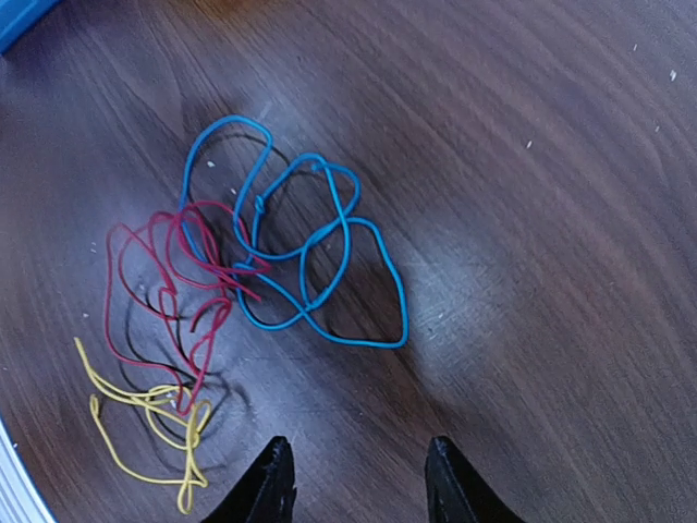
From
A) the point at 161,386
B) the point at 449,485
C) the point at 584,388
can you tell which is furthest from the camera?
the point at 161,386

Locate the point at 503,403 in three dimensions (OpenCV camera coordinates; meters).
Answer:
(0.068, 0.065, 0.150)

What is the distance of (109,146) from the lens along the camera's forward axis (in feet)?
0.630

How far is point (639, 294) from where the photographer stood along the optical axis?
0.147m

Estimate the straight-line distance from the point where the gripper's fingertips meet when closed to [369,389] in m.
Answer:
0.066

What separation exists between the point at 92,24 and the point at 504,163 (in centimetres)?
34.0

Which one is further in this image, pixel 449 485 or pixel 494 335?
pixel 494 335

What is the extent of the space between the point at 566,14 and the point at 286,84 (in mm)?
180

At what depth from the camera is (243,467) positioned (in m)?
0.159

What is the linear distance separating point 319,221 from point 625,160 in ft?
0.542

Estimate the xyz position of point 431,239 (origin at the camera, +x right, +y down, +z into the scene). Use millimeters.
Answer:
(35, -9, 163)

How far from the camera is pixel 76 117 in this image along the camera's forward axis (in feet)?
0.659

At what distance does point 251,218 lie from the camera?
17.4cm

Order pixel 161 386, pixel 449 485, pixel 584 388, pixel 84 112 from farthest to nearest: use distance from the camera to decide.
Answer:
pixel 84 112, pixel 161 386, pixel 584 388, pixel 449 485

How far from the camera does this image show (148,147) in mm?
187

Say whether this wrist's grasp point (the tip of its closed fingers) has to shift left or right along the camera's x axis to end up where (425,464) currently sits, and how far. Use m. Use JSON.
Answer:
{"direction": "right", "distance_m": 0.031}

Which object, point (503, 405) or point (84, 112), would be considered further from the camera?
point (84, 112)

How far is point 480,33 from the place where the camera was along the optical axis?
0.173m

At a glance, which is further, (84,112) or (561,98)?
(84,112)

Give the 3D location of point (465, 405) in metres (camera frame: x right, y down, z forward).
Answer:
(0.050, 0.066, 0.152)

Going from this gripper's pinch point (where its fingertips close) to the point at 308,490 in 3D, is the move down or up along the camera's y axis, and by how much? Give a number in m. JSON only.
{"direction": "down", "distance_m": 0.057}

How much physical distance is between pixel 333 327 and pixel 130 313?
114 millimetres

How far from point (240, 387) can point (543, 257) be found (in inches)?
6.11

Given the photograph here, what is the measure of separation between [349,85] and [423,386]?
15.1 cm

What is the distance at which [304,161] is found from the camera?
0.571 feet

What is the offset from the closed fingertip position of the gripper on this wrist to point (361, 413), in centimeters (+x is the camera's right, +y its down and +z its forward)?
(0.2, 1.5, 6.4)

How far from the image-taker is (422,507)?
147 millimetres
